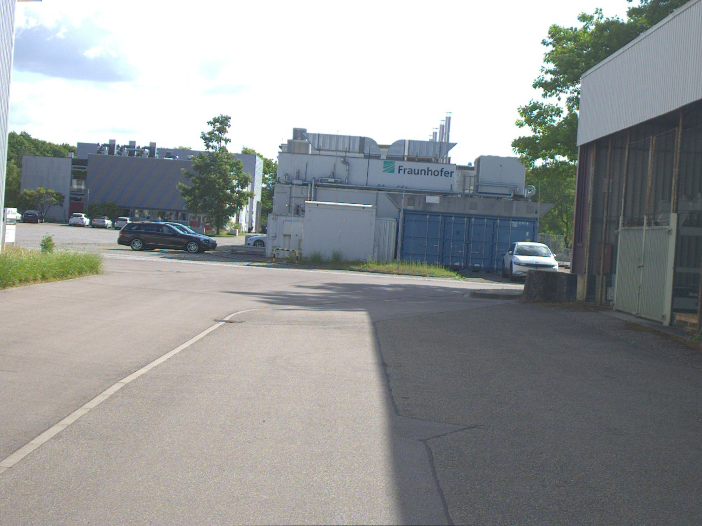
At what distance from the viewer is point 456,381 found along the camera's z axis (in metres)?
15.9

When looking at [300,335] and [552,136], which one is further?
[552,136]

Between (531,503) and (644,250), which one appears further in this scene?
(644,250)

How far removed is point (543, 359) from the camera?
1963 cm

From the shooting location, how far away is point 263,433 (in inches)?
446

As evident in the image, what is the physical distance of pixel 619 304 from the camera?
35.6 metres

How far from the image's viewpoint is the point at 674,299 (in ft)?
91.6

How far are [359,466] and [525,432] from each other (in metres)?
2.44

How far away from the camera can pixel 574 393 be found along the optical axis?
49.6 feet

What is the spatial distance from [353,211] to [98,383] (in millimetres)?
51460

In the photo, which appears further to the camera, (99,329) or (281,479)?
(99,329)

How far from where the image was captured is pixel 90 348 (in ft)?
58.3

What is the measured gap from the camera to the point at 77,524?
7.77 m

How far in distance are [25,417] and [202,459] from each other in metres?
2.09

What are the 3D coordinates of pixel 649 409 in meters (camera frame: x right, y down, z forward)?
(2.78, 1.36, 13.99)

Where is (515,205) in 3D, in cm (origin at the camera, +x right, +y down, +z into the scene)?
(721, -249, 6593)

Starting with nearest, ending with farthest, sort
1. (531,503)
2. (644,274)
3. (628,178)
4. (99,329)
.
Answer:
(531,503)
(99,329)
(644,274)
(628,178)

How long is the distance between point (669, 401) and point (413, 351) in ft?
18.2

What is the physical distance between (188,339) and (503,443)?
9759 millimetres

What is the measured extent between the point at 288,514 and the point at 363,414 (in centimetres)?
428

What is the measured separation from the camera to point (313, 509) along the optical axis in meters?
8.39

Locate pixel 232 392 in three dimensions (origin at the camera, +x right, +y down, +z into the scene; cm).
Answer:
(-110, 119, 1391)

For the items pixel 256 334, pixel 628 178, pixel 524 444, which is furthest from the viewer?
pixel 628 178
